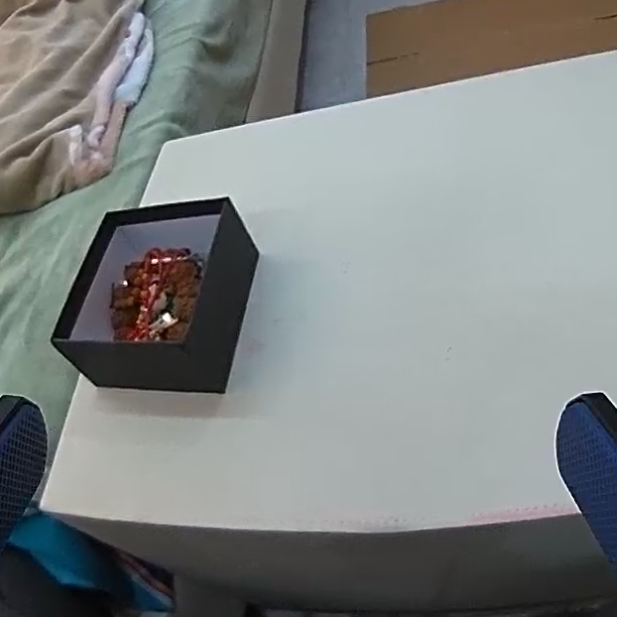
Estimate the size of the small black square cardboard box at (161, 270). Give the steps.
Physical size: about 13.1 cm
Edges: (133, 388), (178, 203)
Size in the image = sqrt((178 - 133)^2 + (388 - 203)^2) = 190 px
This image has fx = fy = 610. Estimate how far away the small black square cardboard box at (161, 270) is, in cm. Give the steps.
Distance from the camera = focal length * physical size / size in the image = 610 * 13.1 / 190 = 42.1 cm
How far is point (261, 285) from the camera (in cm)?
42.1
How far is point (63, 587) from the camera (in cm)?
39.3
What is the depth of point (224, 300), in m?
0.382
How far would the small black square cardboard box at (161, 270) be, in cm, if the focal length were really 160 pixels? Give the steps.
Distance from the camera = focal length * physical size / size in the image = 160 * 13.1 / 190 = 11.0 cm
